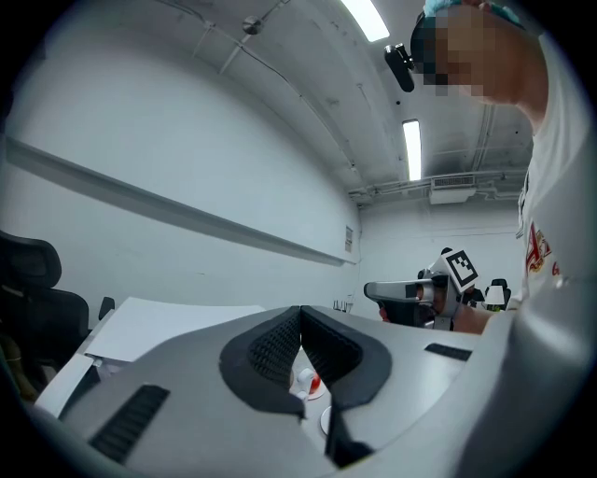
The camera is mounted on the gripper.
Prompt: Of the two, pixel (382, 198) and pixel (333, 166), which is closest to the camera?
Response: pixel (333, 166)

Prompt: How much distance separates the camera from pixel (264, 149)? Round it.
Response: 1.4 m

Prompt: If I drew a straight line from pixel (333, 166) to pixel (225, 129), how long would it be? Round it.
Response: 2.0 m

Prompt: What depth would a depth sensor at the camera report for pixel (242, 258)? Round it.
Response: 1.4 m

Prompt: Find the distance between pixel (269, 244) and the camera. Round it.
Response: 1.6 m

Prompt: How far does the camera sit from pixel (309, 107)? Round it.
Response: 1.4 m

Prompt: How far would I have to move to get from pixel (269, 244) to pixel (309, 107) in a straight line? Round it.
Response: 1.8 m

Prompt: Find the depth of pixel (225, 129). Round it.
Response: 1.1 m

